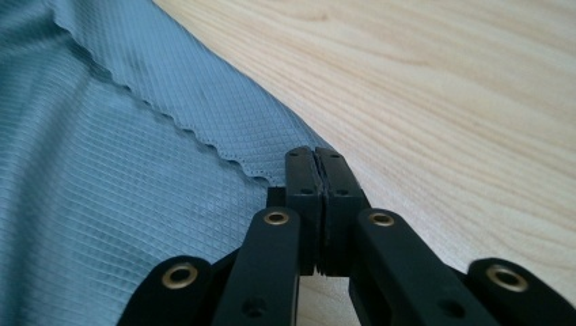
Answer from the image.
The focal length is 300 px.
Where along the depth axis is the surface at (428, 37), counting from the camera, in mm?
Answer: 171 millimetres
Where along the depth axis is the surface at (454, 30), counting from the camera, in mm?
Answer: 174 millimetres
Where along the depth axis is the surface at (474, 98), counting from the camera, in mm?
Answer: 148 millimetres
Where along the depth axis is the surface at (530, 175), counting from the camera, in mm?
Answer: 127 millimetres
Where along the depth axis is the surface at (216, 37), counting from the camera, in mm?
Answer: 168 millimetres
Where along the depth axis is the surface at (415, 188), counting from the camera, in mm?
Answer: 124 millimetres
